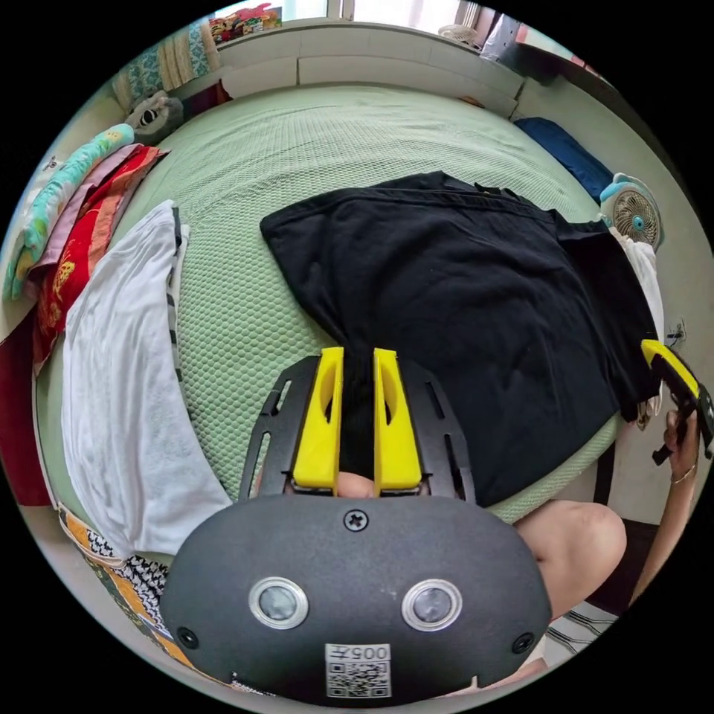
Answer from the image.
| the black t-shirt @ (x=476, y=297) → the point at (x=481, y=279) length | 2.5 cm. |
| measured depth of the black t-shirt @ (x=476, y=297) | 20.1 cm. |
| distance from the point at (x=313, y=279) to the point at (x=313, y=283) | 0.5 cm. |
| the point at (x=313, y=279) range from camera | 18.3 cm. |
| viewer distance to the point at (x=378, y=181) | 22.3 cm. |
| 3D distance between the point at (x=255, y=241) and the point at (x=414, y=487) | 25.8 cm. |
| the point at (x=313, y=283) to the point at (x=414, y=487) depth separation | 11.8 cm. |
| farther one between the point at (x=481, y=279) and the point at (x=301, y=477) | The point at (x=481, y=279). |
